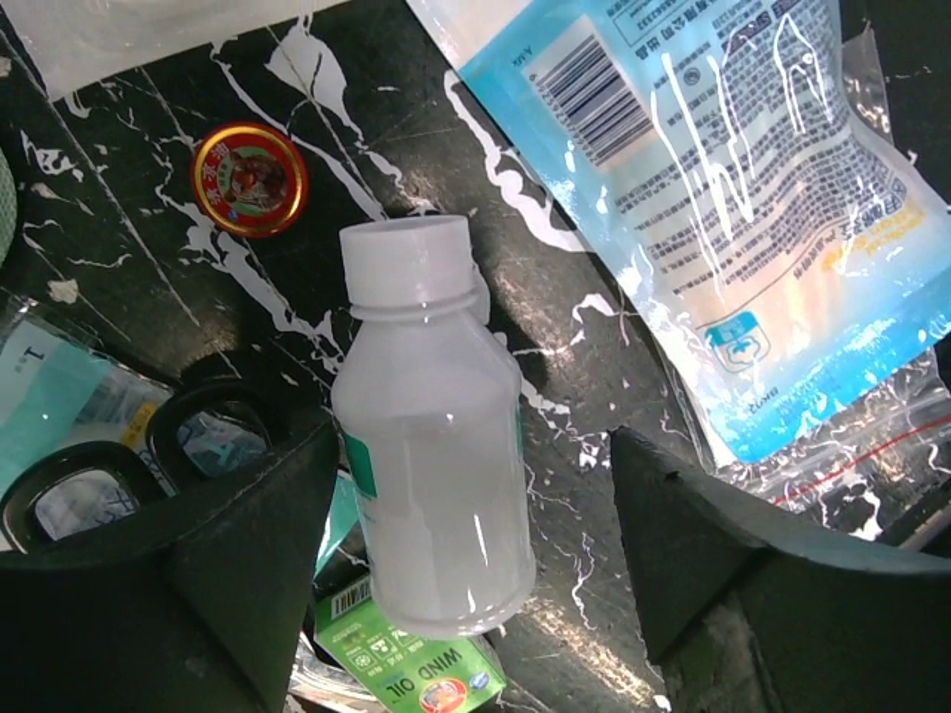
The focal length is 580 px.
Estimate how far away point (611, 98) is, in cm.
13.8
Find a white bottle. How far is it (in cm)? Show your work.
Position in the image: (427, 386)
Endpoints: (347, 440), (518, 415)
Size in pixels = √((518 - 347)² + (440 - 415)²) = 173 px
Real size ≈ 3.9 cm
Depth = focal length × real size / size in pixels = 580 × 3.9 / 173 = 13.1 cm
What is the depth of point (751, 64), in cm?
13.5
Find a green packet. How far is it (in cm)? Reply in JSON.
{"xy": [413, 675], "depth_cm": 17.9}
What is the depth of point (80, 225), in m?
0.136
